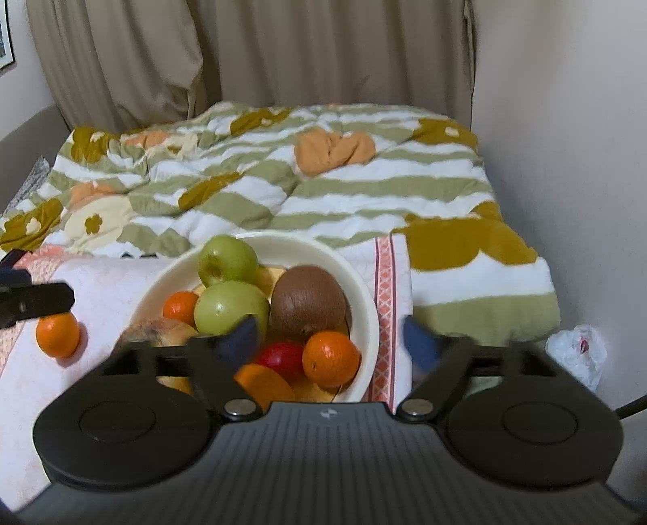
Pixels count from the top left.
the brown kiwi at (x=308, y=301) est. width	5.2 centimeters
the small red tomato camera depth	18.4 centimeters
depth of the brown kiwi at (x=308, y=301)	19.9 centimeters
